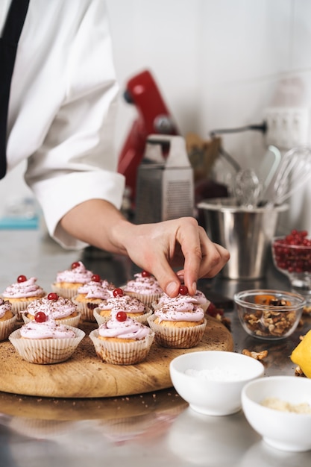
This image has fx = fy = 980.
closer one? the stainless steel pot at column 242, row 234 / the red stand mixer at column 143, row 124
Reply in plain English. The closer one is the stainless steel pot.
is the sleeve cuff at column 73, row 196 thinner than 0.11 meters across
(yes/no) No
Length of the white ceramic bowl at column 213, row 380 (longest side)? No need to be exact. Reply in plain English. Roughly 0.1 meters at its longest.
